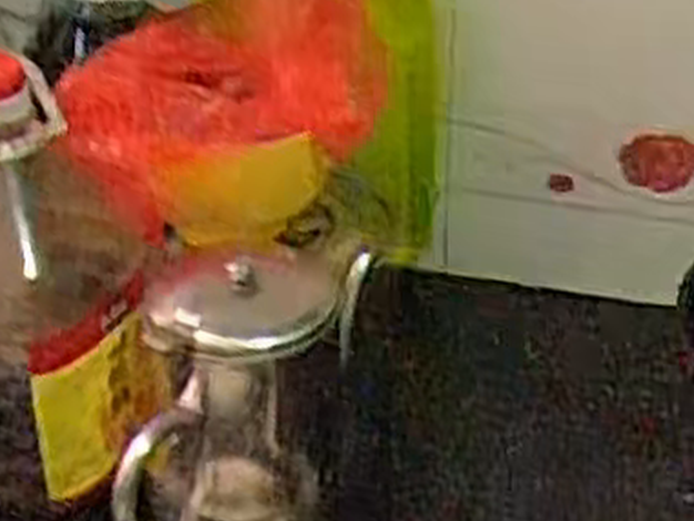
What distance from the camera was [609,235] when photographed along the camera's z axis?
96.5 cm

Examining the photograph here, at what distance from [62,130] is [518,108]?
0.380 metres

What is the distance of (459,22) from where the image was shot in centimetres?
92.0

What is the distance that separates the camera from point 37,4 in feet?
3.038

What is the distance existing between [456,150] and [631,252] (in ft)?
0.503

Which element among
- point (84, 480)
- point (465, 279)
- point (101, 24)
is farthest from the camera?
point (465, 279)

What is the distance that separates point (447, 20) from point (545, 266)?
0.203m

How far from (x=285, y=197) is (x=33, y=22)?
10.90 inches

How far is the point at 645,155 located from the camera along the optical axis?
90.9cm

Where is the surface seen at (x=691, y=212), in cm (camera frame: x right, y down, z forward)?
(24.9, -3.5, 93.5)

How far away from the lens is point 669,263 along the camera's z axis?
96.0cm

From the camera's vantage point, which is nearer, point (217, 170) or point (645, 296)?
point (217, 170)

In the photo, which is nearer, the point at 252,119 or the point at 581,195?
the point at 252,119

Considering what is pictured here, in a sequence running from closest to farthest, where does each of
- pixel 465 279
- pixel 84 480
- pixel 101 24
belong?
pixel 84 480
pixel 101 24
pixel 465 279

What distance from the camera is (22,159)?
66.4 cm

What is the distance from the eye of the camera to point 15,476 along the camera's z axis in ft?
2.410

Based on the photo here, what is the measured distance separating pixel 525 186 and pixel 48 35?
36.0 cm

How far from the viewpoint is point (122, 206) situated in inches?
28.79

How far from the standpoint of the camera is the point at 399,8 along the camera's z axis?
0.905m

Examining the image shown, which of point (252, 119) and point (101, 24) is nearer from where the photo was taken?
point (252, 119)

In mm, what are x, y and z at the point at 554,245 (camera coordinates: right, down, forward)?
(156, -12, 980)

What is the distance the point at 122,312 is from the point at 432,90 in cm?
36.2

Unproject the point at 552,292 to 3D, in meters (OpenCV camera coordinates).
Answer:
(0.157, 0.024, 0.995)
